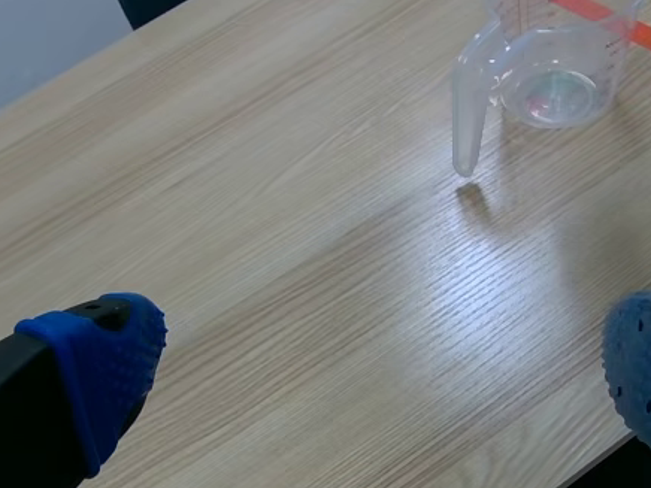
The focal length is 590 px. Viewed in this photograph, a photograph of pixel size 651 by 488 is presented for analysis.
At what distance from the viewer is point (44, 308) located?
42.6cm

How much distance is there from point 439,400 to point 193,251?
0.208 metres

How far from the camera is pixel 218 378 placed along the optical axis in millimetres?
352

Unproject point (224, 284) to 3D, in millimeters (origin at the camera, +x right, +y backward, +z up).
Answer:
(-67, -395, -28)

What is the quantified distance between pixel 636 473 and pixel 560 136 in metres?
0.260

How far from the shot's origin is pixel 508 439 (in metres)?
0.285

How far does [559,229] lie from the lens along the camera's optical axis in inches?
13.89

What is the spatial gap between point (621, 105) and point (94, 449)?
407 millimetres

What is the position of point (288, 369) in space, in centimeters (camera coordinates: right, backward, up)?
(-2.2, -34.3, -7.5)

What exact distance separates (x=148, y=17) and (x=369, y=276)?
442 millimetres

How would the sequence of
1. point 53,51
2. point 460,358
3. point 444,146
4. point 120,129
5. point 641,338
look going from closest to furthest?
point 641,338 → point 460,358 → point 444,146 → point 120,129 → point 53,51

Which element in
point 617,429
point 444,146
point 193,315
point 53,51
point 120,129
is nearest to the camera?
point 617,429

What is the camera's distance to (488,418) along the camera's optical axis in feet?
0.966

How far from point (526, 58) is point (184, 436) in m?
0.299

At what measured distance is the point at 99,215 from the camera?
47.2 cm

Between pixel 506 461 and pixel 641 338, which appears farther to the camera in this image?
pixel 506 461

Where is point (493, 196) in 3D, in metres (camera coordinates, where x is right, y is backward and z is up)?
(0.109, -0.381, 0.030)

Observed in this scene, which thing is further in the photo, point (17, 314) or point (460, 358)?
point (17, 314)

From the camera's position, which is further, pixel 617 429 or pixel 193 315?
pixel 193 315

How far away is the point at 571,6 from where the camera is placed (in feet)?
1.305

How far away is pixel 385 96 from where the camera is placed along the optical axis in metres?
0.467

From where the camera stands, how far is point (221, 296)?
39.0cm

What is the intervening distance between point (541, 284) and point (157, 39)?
465 millimetres
